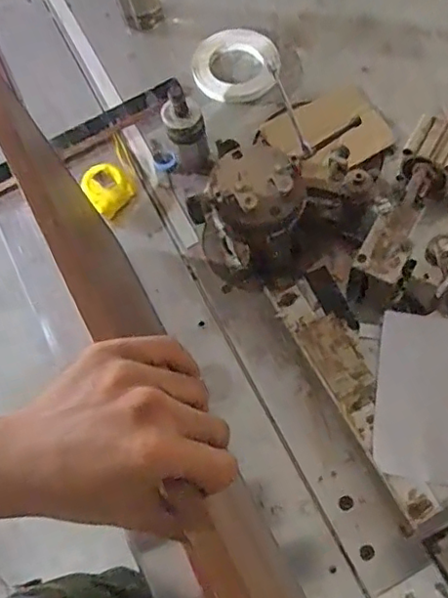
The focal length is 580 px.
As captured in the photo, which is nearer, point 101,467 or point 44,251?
point 101,467

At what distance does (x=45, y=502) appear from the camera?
323 millimetres

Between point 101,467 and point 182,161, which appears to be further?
point 182,161

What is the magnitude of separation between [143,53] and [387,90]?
1.448 feet

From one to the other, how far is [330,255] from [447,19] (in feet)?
1.694

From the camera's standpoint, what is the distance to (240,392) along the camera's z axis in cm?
75.9

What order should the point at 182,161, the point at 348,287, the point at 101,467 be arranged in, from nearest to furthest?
the point at 101,467
the point at 348,287
the point at 182,161

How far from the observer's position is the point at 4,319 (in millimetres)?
1967

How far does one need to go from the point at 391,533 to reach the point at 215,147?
59.8 cm

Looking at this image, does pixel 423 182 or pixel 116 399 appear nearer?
pixel 116 399

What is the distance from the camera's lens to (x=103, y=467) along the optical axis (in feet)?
1.017

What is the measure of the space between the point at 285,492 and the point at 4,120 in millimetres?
525

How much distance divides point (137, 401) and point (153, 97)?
0.749m

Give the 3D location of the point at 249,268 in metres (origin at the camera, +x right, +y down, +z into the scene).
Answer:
(0.038, -0.043, 0.825)

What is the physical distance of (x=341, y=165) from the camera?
2.609 ft

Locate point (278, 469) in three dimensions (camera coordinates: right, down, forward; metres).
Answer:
(0.069, 0.214, 0.714)

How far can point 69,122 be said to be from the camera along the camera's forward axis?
38.04 inches

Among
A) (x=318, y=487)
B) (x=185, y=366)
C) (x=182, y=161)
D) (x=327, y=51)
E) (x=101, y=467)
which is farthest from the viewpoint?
(x=327, y=51)

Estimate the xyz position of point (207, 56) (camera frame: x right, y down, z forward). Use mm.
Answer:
(-25, -405, 995)

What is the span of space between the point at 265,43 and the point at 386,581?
0.842 m

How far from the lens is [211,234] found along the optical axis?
2.761 feet

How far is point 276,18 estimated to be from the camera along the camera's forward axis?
1.047 metres

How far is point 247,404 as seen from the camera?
0.752 m
